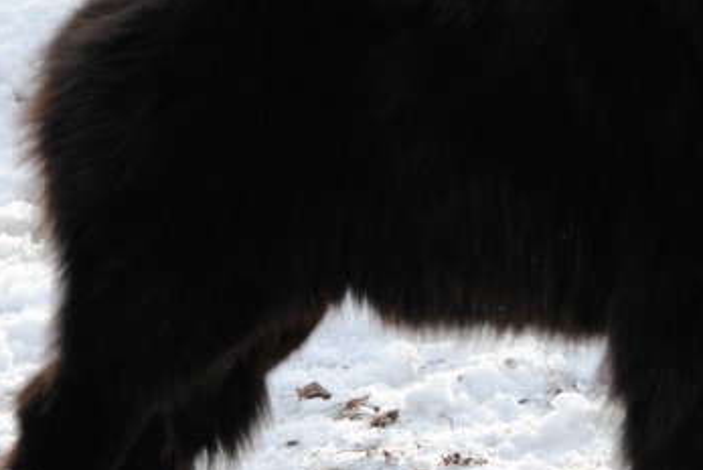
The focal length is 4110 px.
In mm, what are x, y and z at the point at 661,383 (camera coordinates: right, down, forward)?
(518, 249, 6864)

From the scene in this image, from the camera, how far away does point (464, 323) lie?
735cm

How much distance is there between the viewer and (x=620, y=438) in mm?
7013

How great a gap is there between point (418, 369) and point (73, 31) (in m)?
3.10

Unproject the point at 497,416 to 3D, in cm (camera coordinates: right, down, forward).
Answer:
(35, 43, 982)

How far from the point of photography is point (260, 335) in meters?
7.31

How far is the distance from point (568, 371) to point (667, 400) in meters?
3.36

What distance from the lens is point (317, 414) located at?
1005cm

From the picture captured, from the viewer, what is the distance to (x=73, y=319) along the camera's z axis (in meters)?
7.23

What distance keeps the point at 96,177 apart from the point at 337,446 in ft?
8.29

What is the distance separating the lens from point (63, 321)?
7.27 metres

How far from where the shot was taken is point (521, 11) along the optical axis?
23.1ft

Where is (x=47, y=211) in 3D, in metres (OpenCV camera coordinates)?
(-0.54, -0.04, 7.38)

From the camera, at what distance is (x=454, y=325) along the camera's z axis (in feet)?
24.2

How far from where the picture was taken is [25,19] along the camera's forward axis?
1397 centimetres
